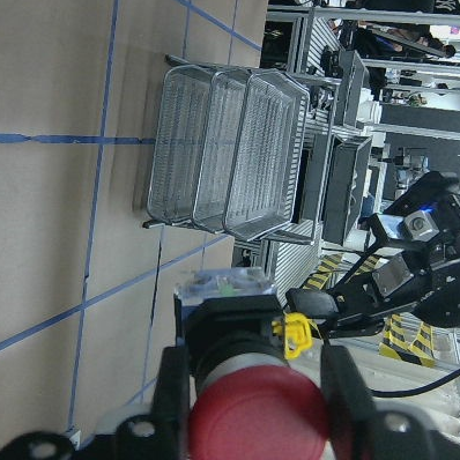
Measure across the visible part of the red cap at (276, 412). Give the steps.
True size ~ 3.3 cm
Opposite edges: (192, 412), (325, 412)
Size in the image = 325 - 192 = 133 px
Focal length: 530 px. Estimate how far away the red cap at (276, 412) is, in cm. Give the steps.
Distance from the camera = focal length * true size / size in the image = 530 * 3.3 / 133 = 13.2 cm
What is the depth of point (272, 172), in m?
1.074
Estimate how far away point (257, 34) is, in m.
1.300
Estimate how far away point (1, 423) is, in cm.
64.1
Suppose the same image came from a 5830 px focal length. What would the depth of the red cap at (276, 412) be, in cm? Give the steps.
Distance from the camera = focal length * true size / size in the image = 5830 * 3.3 / 133 = 144.7 cm
